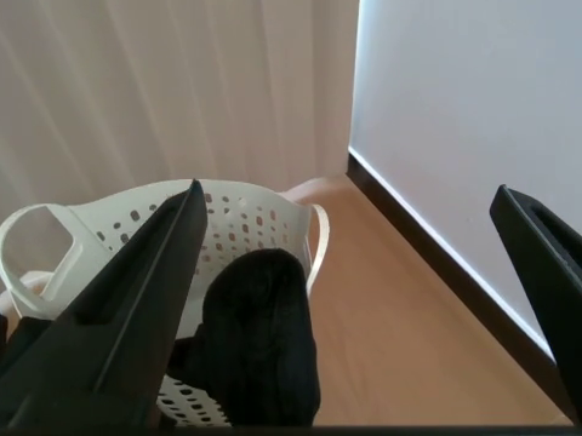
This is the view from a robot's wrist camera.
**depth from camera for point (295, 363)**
Approximately 418 mm

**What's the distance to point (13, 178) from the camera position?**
Approximately 786 mm

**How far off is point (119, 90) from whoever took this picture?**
Approximately 750 mm

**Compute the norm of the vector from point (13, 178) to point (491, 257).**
Approximately 927 mm

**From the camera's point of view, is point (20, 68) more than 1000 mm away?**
No

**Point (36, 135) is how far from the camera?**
Approximately 760 mm

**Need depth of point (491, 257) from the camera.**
Approximately 728 mm

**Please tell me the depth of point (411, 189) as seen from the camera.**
Approximately 902 mm

